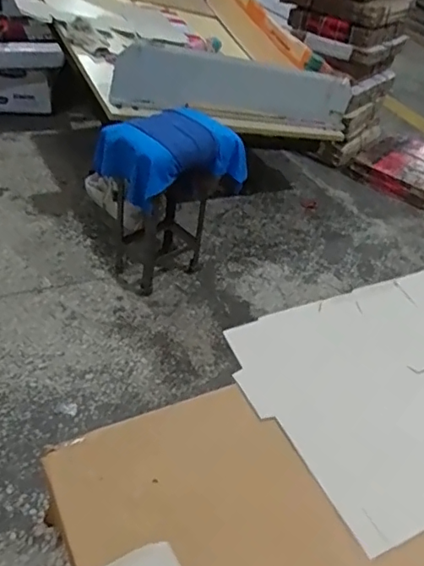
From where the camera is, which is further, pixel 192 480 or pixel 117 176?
pixel 117 176

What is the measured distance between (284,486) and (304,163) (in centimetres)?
229.0

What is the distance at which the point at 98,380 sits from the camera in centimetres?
151.2

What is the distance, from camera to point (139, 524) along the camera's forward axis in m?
0.574

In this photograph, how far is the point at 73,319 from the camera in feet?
5.488

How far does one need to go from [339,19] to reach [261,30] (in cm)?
36.2

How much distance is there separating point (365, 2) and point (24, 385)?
2.019 metres

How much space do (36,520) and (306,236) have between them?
4.898 ft

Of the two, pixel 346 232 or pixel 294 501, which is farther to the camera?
pixel 346 232

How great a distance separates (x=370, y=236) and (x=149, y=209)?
112.1cm

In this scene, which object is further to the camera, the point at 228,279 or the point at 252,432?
the point at 228,279

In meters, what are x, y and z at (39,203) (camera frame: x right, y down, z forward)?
(-0.683, -0.313, 2.133)

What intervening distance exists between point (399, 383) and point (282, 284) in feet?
4.010

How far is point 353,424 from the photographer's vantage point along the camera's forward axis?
702mm

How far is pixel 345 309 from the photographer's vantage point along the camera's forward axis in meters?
0.848

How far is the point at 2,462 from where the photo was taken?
1.278 m

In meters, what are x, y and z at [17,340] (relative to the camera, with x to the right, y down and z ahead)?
(-0.573, 0.171, 1.564)

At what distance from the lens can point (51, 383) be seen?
4.836 ft

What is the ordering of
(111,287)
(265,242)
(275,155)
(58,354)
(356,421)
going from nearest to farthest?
(356,421)
(58,354)
(111,287)
(265,242)
(275,155)

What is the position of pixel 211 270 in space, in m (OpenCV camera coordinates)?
(-0.001, -0.044, 1.974)

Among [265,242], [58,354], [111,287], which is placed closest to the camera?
[58,354]

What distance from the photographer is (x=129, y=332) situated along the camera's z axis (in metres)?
1.661

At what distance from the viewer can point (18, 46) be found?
7.834 feet
